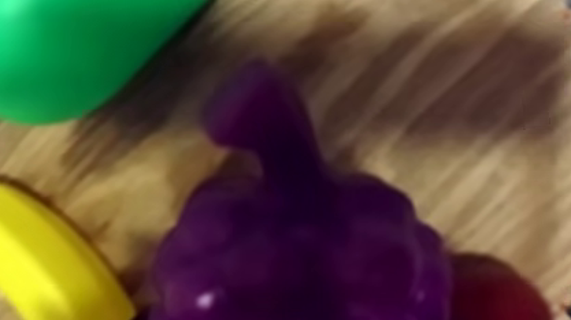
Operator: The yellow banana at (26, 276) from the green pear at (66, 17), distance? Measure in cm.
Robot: 10.1 cm.
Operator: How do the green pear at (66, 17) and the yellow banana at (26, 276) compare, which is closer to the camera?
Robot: The green pear.
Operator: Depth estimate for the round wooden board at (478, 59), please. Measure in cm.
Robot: 16.1 cm.
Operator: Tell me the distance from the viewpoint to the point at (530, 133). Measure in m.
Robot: 0.164 m.
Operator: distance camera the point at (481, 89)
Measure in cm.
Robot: 16.4 cm.
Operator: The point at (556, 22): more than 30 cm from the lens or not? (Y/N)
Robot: N.
